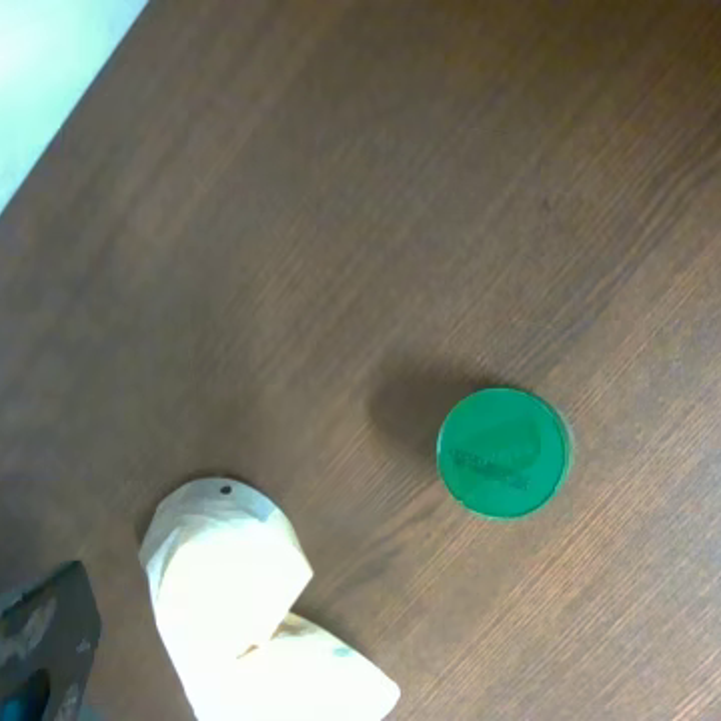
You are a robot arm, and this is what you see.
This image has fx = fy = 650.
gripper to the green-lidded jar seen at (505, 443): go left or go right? Right.
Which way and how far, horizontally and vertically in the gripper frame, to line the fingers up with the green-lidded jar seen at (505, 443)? Right 0.032 m, then down 0.104 m.
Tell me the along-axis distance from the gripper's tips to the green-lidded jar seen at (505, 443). Around 0.208 m.
